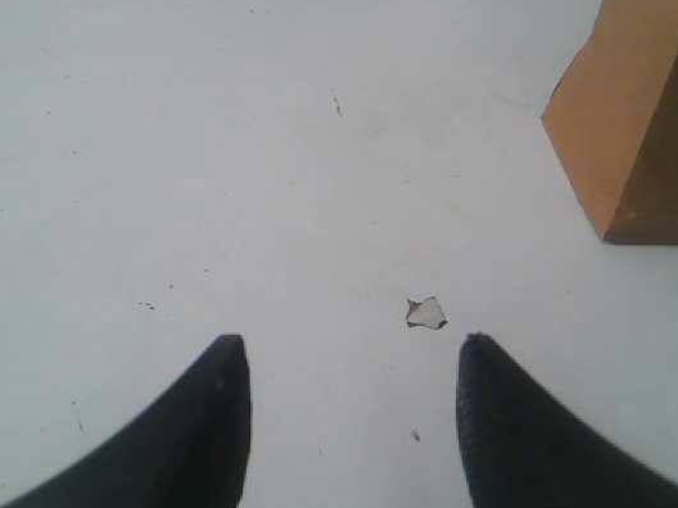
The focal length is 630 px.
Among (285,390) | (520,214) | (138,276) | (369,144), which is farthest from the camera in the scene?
(369,144)

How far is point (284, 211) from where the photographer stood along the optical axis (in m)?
0.406

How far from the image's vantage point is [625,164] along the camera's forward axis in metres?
0.367

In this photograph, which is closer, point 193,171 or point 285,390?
point 285,390

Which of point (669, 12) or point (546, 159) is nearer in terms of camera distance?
point (669, 12)

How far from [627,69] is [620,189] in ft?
0.237

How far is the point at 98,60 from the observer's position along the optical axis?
1.775 ft

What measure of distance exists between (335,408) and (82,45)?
43.1 centimetres

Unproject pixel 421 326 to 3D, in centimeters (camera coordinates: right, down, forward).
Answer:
(4.4, 3.8, 33.6)

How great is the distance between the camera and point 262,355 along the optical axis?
31.9cm

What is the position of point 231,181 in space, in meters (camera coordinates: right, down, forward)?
(-0.073, -0.049, 0.426)

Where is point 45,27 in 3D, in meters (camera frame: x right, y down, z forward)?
(-0.272, -0.210, 0.582)

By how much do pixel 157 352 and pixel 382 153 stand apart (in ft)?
0.728

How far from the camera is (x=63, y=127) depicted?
467mm

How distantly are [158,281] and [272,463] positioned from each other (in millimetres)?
130

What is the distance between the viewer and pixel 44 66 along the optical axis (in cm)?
53.0

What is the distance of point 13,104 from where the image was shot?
486 mm

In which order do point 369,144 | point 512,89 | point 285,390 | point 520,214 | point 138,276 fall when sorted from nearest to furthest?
point 285,390 < point 138,276 < point 520,214 < point 369,144 < point 512,89

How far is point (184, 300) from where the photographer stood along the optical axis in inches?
13.57

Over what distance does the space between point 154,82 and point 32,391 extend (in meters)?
0.300

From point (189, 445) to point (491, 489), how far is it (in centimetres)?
4.9

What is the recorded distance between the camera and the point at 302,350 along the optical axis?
322 millimetres
